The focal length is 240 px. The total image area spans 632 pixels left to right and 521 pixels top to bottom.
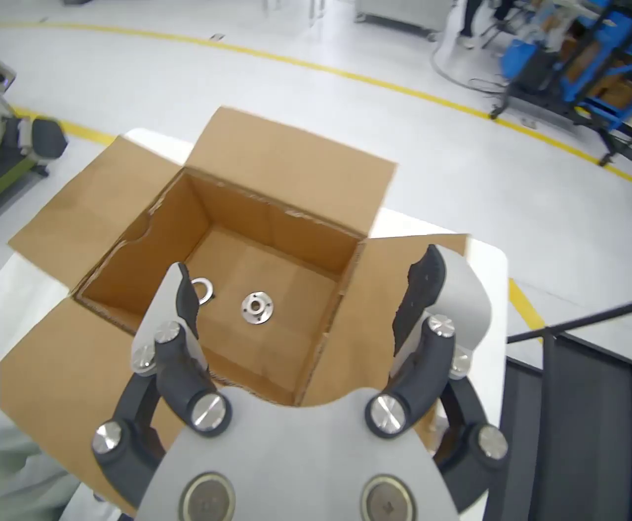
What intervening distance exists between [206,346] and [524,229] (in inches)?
70.70

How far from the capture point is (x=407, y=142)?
5.302 ft

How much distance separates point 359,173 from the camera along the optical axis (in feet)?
1.136

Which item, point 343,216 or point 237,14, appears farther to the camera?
point 237,14

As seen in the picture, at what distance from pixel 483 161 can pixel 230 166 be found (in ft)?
6.274

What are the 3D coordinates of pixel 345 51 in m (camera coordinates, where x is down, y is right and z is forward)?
(-1.930, 0.366, 2.154)

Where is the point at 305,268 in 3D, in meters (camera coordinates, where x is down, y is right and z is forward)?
(0.034, -0.005, 0.471)

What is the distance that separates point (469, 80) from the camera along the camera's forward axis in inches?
80.16

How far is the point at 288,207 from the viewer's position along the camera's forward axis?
0.344 metres

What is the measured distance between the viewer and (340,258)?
1.339 feet

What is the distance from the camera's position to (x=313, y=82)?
6.216 feet

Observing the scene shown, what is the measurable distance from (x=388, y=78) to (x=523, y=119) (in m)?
1.233

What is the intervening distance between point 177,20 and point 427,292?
148.84 inches

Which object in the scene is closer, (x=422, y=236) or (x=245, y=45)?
(x=422, y=236)

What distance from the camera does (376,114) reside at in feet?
5.703

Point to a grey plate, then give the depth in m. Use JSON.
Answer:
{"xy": [296, 444], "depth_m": 0.053}

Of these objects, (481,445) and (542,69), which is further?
(542,69)

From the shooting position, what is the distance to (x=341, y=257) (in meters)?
0.404
